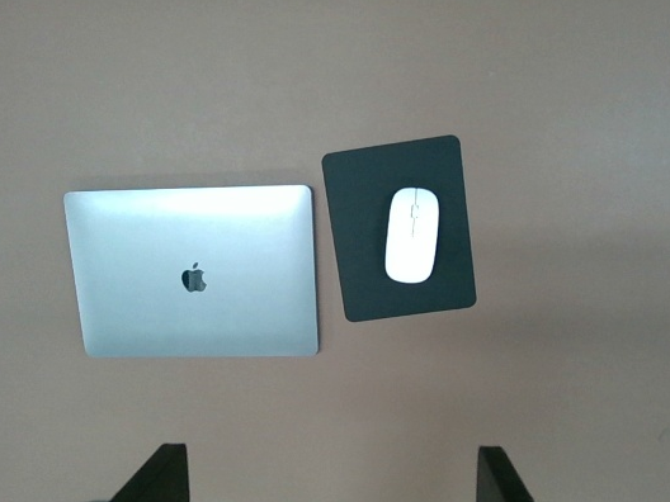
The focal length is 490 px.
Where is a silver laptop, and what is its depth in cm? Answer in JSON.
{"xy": [188, 273], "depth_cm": 60.7}
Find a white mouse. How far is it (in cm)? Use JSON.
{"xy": [414, 207], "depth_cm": 56.5}
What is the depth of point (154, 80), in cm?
57.1
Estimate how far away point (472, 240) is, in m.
0.60
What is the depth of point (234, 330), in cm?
62.2
